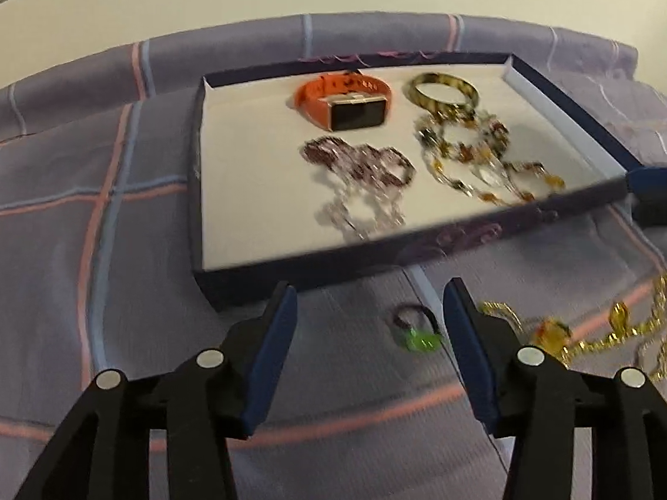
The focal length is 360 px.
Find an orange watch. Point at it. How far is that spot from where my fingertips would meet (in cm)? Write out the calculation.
Where the fingertips would meet: pixel (368, 291), depth ~ 13.1 cm
Orange watch: pixel (347, 100), depth ~ 23.9 cm
Ahead = object depth - fingertip depth = 23.9 - 13.1 = 10.8 cm
Right of the fingertips ~ -1.4 cm
Down from the fingertips ~ -10.1 cm
Total distance = sqrt(ahead**2 + right**2 + down**2) = sqrt(10.8**2 + (-1.4)**2 + (-10.1)**2) = 14.9 cm
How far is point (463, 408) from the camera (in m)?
0.128
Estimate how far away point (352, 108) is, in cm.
24.3
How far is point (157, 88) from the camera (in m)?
0.298
